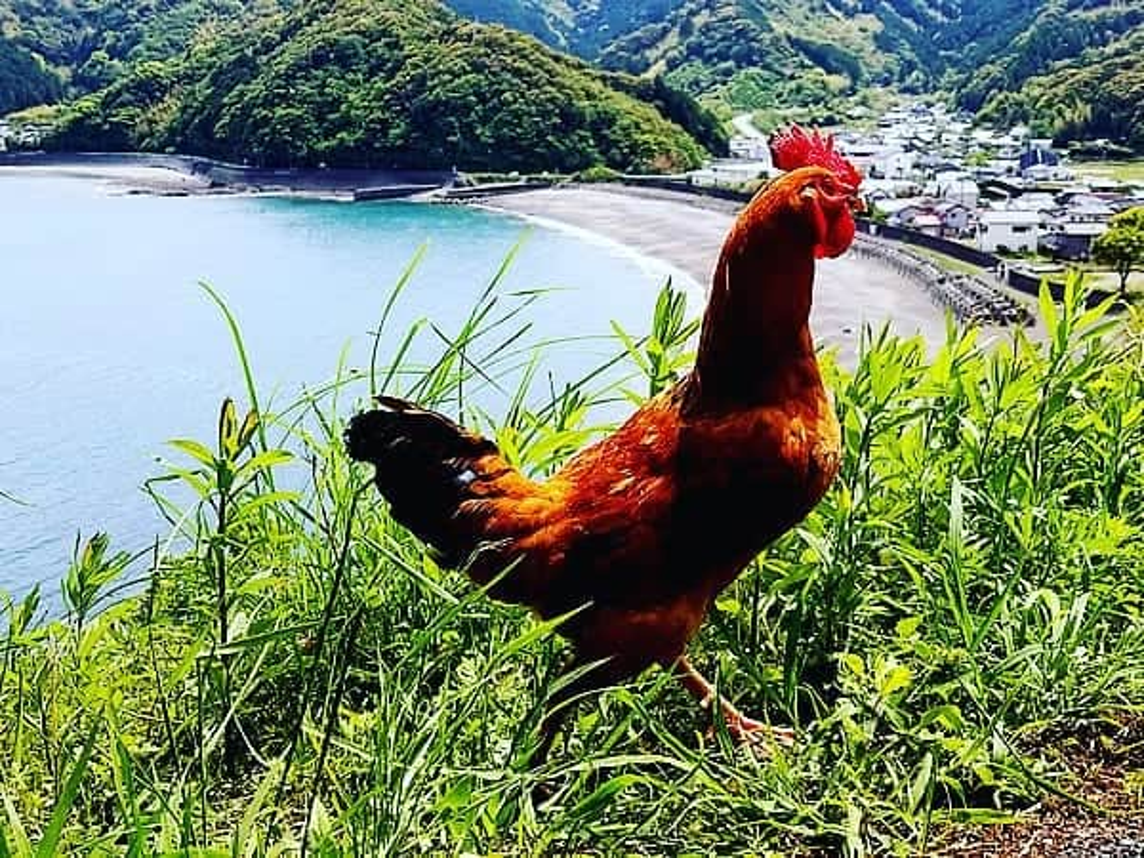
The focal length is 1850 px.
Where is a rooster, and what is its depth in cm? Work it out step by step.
Position in the image: (654, 464)
Endpoints: (523, 601), (860, 178)
Size in pixels = sqrt((860 - 523)^2 + (601 - 178)^2) = 541 px
Physical size: about 43.0 cm
Depth = focal length * physical size / size in pixels = 1850 * 43.0 / 541 = 147.0 cm
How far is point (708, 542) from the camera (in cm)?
145.1
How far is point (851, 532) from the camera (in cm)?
159.7
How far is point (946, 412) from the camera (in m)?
1.81
